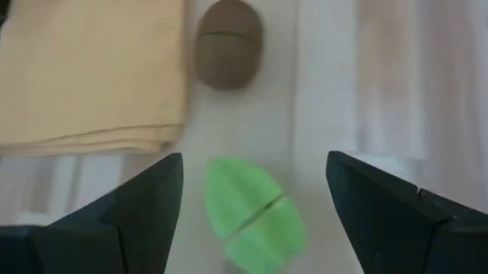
I'm trying to aim at the light green toy fruit — tell me the sideways and up/down shift.
=> right: 0.7 centimetres and down: 6.4 centimetres
Forward gap along the approach axis between gripper tips and the light green toy fruit?
=> 4.0 centimetres
